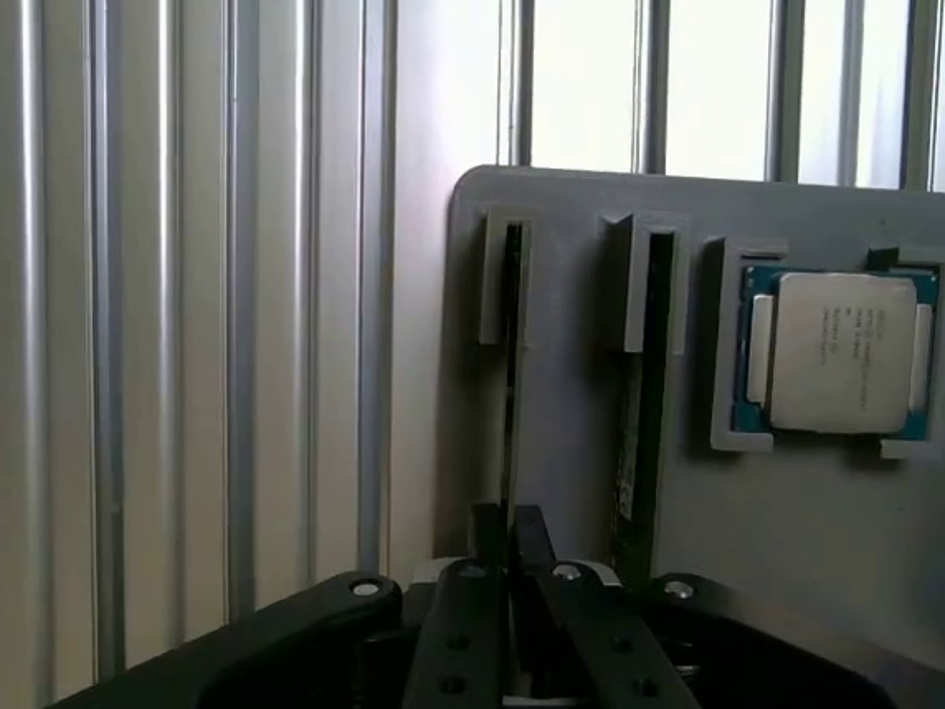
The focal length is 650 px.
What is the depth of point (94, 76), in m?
0.189
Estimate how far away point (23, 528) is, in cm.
19.2
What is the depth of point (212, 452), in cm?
19.2
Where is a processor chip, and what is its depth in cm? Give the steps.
Location: (845, 328)
Edges: (836, 431), (848, 273)
Size in the image = sqrt((848 - 836)^2 + (431 - 273)^2) = 158 px
Actual size ≈ 4.2 cm
Distance from the camera = focal length * actual size / size in the image = 650 * 4.2 / 158 = 17.3 cm
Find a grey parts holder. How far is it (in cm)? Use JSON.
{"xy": [863, 537], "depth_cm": 18.7}
